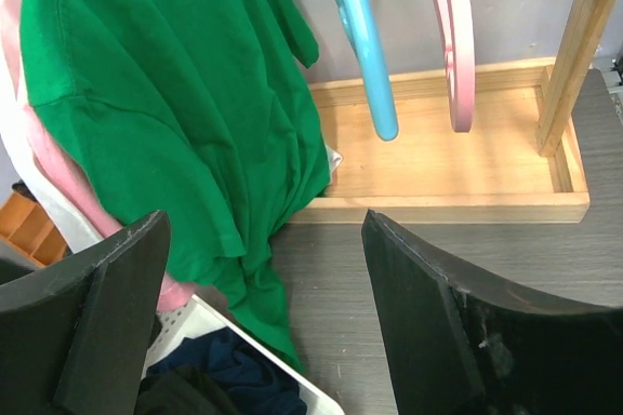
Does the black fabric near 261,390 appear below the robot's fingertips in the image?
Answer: yes
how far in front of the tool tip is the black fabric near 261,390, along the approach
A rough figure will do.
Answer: 3 cm
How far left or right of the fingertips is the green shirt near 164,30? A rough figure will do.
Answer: 8 cm left
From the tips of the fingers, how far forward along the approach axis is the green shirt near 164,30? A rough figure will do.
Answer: 22 cm
